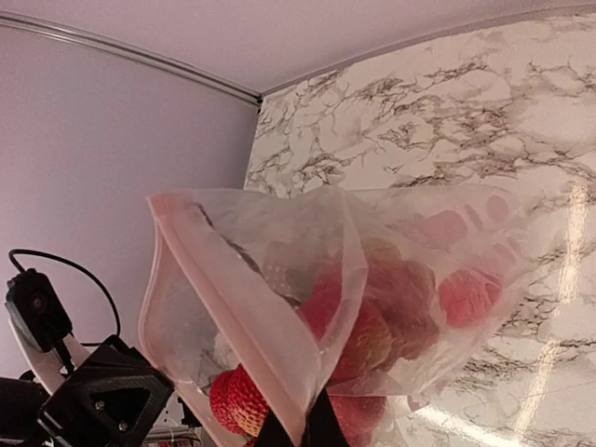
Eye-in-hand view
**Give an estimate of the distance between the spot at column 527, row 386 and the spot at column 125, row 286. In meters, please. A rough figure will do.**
0.79 m

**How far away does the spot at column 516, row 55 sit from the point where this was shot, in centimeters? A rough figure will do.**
30 cm

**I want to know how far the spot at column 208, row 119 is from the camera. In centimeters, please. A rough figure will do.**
81 cm

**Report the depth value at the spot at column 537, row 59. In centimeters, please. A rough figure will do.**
28 cm

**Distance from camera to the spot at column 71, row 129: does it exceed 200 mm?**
yes

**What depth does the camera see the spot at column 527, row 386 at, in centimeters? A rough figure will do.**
24 cm

